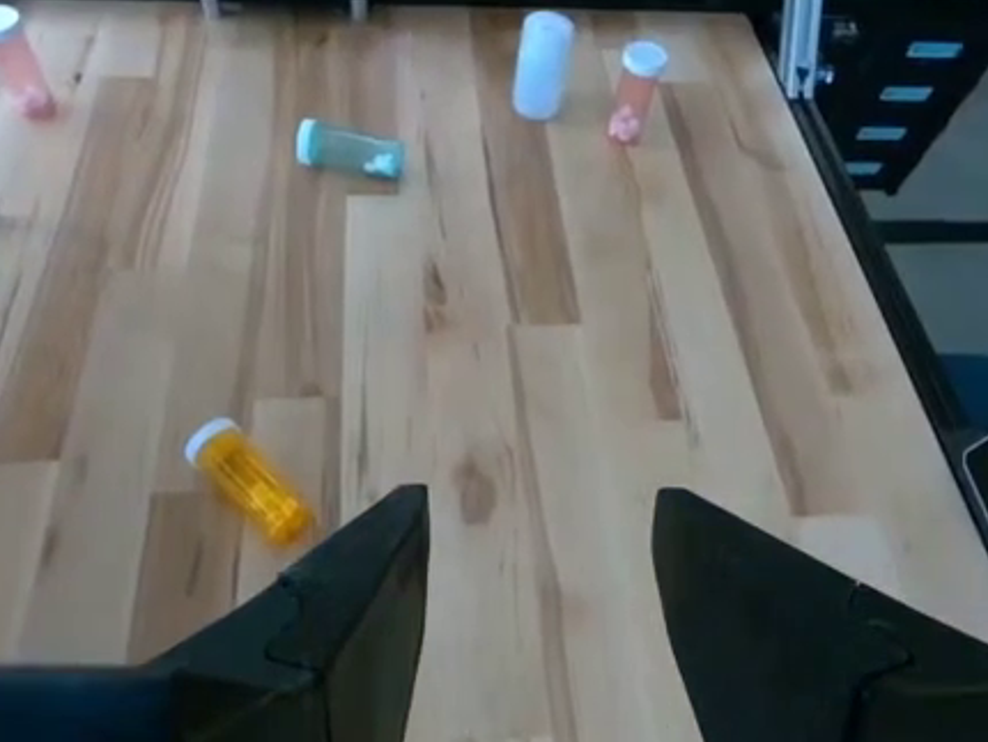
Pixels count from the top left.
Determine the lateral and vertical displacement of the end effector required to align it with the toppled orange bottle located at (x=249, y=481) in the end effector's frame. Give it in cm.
left by 11.8 centimeters; down by 9.6 centimeters

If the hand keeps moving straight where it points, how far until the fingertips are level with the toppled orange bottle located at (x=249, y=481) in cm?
about 20.5 centimeters

